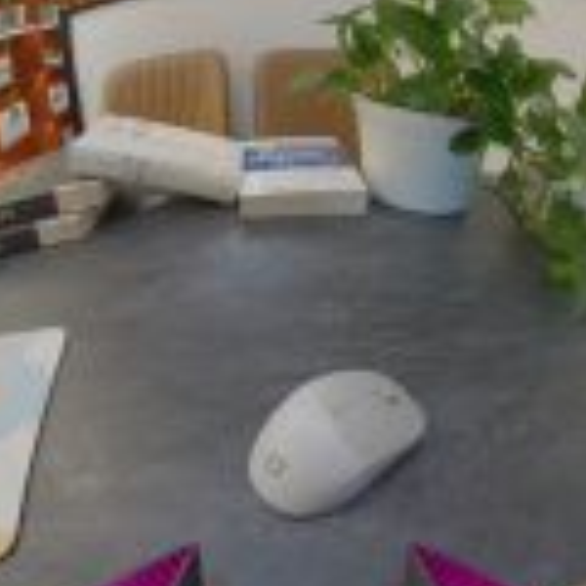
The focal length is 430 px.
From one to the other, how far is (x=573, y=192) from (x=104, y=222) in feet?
1.782

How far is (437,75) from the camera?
340 mm

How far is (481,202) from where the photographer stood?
1.759ft

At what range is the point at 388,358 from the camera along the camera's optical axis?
0.302 meters

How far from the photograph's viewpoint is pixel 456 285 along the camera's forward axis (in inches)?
14.85

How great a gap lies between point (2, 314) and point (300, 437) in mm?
338

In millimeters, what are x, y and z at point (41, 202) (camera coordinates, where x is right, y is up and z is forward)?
(-298, 125, 443)

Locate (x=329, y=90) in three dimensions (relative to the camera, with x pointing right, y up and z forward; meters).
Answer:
(0.039, 0.226, 0.431)

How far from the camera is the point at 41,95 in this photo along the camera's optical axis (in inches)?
99.52

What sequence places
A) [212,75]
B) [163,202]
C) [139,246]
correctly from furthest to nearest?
1. [212,75]
2. [163,202]
3. [139,246]

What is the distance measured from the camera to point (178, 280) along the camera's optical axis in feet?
1.253

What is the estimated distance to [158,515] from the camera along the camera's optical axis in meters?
0.207

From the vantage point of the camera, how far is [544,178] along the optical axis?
0.397 m

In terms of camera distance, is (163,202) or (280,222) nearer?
(280,222)

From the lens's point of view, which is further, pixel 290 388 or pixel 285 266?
pixel 285 266

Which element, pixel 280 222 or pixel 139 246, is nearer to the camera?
pixel 139 246

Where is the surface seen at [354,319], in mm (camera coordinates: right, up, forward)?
(48, -20, 337)

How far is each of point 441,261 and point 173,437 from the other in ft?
0.985

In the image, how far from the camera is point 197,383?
0.933ft

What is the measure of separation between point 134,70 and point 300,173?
1011 millimetres

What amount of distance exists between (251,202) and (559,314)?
335 millimetres

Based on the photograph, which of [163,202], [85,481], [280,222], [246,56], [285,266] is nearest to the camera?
[85,481]

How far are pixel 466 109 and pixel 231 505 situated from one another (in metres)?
0.421
